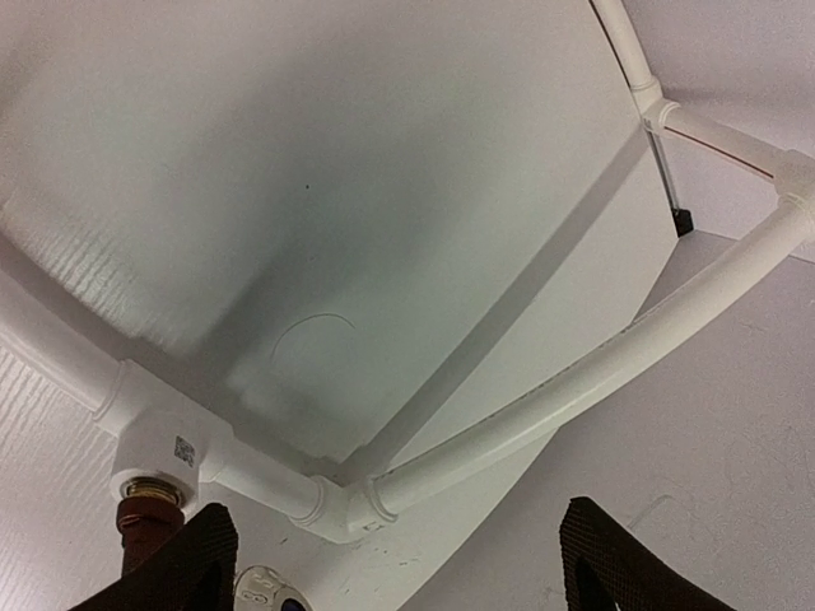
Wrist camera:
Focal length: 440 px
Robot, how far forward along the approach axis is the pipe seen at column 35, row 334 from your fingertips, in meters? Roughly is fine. 0.05 m
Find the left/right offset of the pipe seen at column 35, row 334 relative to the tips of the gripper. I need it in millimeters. 147 mm left
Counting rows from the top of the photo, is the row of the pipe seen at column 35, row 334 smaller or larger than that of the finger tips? smaller
